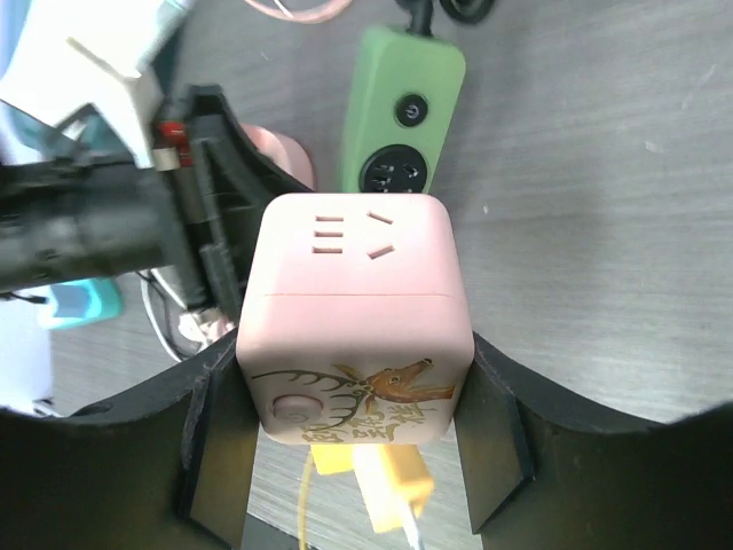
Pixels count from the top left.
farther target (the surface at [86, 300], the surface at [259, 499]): the surface at [86, 300]
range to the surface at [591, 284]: 25.4 centimeters
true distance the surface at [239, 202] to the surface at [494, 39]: 19.5 centimeters
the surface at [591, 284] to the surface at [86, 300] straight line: 56.1 centimeters
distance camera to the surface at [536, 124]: 26.7 centimeters
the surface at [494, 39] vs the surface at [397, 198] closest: the surface at [397, 198]
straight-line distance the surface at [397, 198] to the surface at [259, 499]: 40.3 centimeters
